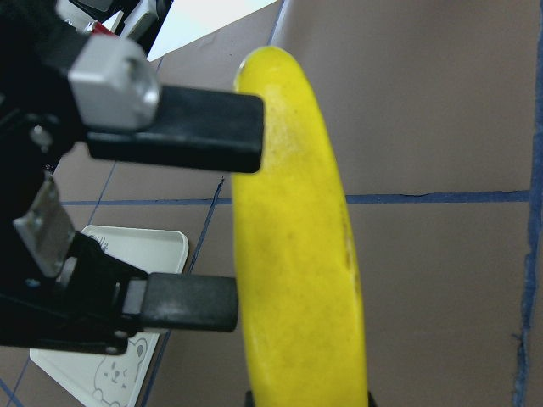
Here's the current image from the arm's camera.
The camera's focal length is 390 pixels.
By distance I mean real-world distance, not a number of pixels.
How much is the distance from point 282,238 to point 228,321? 0.07 metres
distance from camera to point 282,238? I'd estimate 0.12 metres.
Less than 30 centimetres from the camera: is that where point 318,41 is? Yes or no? no
